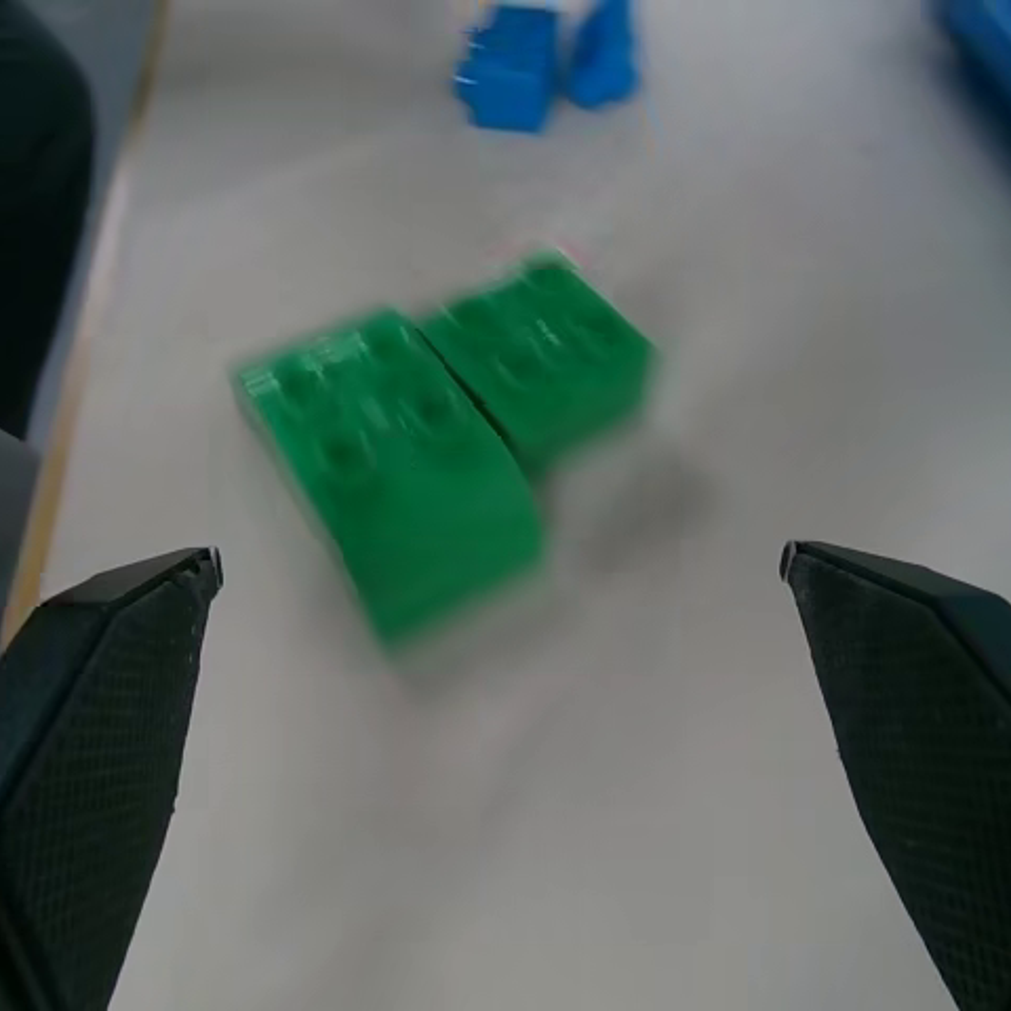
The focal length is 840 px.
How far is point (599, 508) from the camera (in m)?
0.155
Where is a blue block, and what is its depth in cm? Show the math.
Location: (508, 68)
Endpoints: (461, 62), (558, 73)
Size in pixels = sqrt((558 - 461)**2 + (73 - 62)**2) = 98 px
Physical size ~ 2.4 cm
Depth = focal length * physical size / size in pixels = 840 * 2.4 / 98 = 20.6 cm
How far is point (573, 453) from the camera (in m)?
0.158
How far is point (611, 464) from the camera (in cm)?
16.0
